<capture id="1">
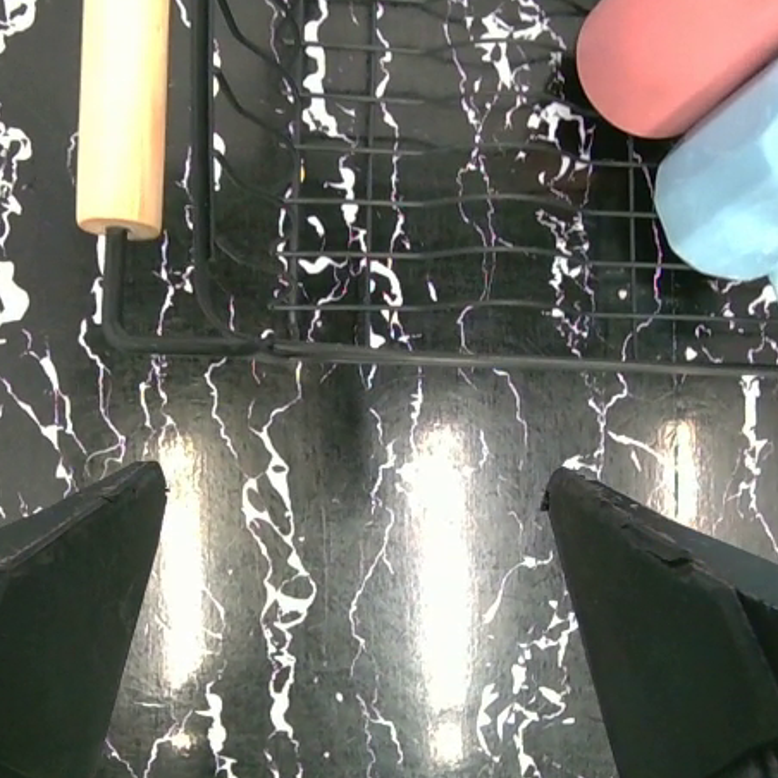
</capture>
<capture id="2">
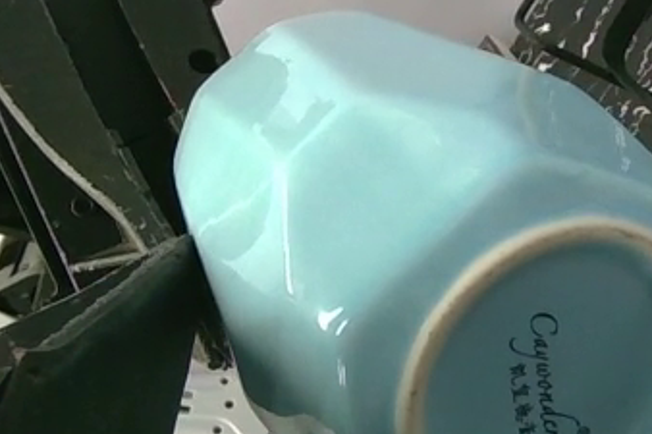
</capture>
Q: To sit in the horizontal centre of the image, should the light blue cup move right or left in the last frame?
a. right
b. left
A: b.
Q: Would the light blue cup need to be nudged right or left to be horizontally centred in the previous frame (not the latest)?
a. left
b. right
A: a.
